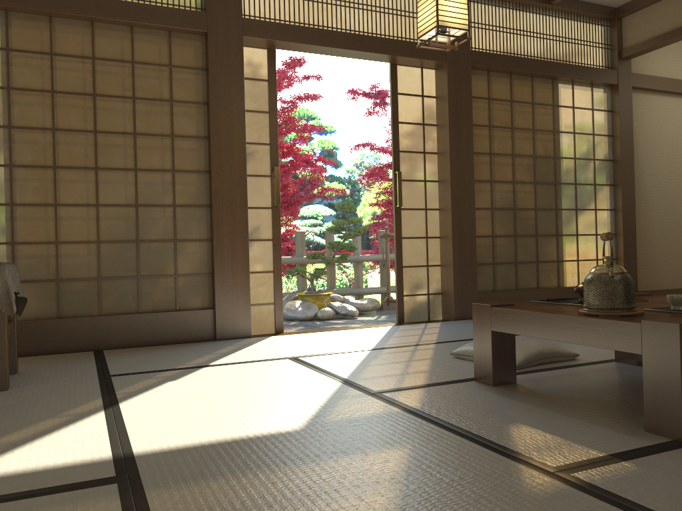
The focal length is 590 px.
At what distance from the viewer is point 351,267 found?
37.8 feet

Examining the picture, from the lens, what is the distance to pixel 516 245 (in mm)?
5466

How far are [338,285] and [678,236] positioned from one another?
6352 millimetres

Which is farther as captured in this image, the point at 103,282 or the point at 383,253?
the point at 383,253

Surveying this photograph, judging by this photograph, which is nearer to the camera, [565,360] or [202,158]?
[565,360]

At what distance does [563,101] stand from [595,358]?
11.3ft

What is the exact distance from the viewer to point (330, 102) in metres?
11.5

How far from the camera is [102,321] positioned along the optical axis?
3.97 m

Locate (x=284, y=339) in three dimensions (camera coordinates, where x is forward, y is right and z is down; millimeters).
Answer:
(4162, -397, 594)

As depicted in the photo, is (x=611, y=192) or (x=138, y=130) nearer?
(x=138, y=130)

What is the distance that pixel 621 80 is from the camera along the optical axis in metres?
5.92

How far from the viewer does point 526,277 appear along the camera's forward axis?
5516mm

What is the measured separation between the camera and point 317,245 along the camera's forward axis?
1136 cm

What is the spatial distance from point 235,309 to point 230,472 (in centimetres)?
275

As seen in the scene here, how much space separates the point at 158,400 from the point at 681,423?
1895 millimetres

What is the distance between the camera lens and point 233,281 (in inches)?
169

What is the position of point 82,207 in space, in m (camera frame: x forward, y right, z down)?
(3.98, -1.74, -0.32)

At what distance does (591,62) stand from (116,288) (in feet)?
16.2

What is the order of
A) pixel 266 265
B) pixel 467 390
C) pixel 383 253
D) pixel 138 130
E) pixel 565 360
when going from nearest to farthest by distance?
pixel 467 390 → pixel 565 360 → pixel 138 130 → pixel 266 265 → pixel 383 253

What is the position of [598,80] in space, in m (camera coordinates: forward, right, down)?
(5.80, 2.53, -1.72)

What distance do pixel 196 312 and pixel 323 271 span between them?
2602 mm

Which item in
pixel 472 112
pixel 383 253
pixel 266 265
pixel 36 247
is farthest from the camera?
pixel 383 253

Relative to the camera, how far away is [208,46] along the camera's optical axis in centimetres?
424
